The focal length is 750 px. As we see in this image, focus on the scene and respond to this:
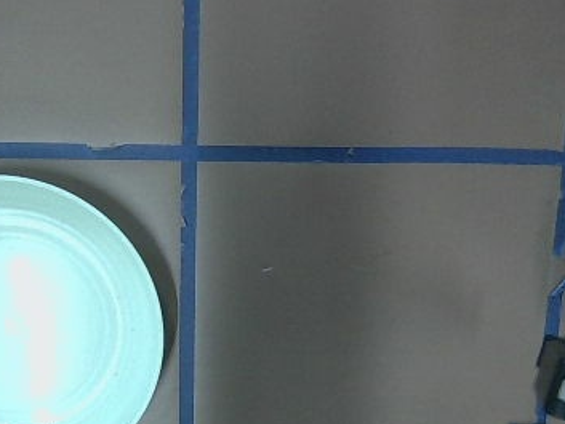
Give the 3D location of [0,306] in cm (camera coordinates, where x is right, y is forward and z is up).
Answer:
(-18.0, 46.3, -6.0)

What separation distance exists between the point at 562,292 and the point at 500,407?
0.286 ft

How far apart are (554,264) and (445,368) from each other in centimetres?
9.7

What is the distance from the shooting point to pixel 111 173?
464 mm

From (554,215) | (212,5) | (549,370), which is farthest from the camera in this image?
(554,215)

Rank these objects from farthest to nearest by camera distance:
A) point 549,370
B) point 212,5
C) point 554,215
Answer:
point 554,215 → point 212,5 → point 549,370

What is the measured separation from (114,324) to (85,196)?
0.274ft

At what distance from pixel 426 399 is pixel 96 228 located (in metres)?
0.246

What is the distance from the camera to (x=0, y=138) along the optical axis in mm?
455

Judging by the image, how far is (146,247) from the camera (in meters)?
0.472

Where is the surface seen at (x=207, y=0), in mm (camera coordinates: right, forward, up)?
(-46, 457, 127)

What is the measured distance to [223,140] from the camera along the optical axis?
46.9 cm

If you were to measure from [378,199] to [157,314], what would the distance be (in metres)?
0.157

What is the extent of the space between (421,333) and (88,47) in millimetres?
279

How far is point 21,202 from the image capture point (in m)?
0.450

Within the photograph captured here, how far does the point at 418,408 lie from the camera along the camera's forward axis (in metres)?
0.505

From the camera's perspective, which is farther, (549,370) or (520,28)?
(520,28)

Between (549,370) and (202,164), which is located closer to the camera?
(549,370)

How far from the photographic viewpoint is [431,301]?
49.5 cm

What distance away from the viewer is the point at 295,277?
485mm

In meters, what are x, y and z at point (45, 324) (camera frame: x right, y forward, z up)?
(-0.152, 0.467, -0.072)

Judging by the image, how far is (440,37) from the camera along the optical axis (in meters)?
0.474
